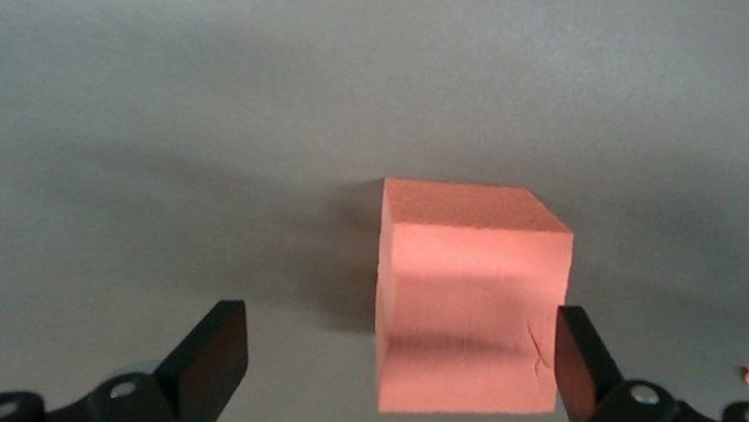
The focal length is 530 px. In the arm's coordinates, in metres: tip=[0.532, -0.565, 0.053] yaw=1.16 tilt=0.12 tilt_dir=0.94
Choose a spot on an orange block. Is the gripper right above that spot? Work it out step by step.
Orange block: at (470, 300)
Where the gripper would land: (402, 334)
Gap right in the image ≈ 0.021 m
Gap up in the image ≈ 0.012 m
Image right, in the arm's axes = (cos(yaw), sin(yaw)) = (cos(1.16), sin(1.16)) = (0.399, 0.917)
Image up, in the arm's axes = (-sin(yaw), cos(yaw)) = (-0.917, 0.399)
Move = gap right × image right + gap up × image up = 0.021 × (0.399, 0.917) + 0.012 × (-0.917, 0.399) = (-0.003, 0.024) m
Target = tip + move = (0.532, -0.565) + (-0.003, 0.024) = (0.529, -0.541) m
Length of the move = √((-0.003)² + 0.024²) = 0.024 m
Lined up (within 0.02 m)? 0.024 ≥ 0.02, so no
